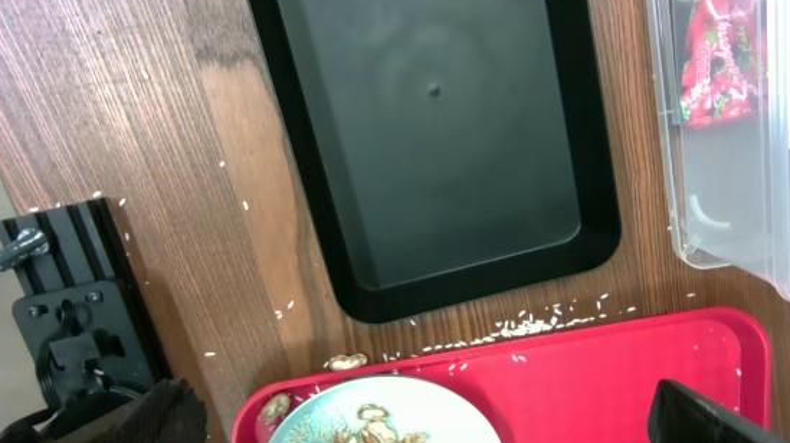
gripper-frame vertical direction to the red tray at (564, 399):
down
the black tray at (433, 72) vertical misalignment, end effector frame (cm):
3.6 up
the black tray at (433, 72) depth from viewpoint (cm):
30.8
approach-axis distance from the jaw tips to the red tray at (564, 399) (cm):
20.2
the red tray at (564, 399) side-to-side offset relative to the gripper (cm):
10.7 to the right
